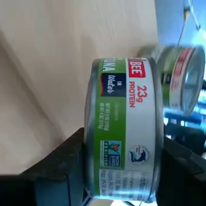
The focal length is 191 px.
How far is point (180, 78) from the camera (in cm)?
20.5
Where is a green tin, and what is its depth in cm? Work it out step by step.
Location: (124, 129)
Edge pixels: (84, 127), (162, 130)
Size in pixels = √((162 - 84)² + (130 - 127)²) = 78 px
Real size ≈ 3.3 cm
Distance from the camera = focal length · real size / size in pixels = 191 · 3.3 / 78 = 8.1 cm
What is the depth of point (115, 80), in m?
0.086
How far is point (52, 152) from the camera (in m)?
0.075
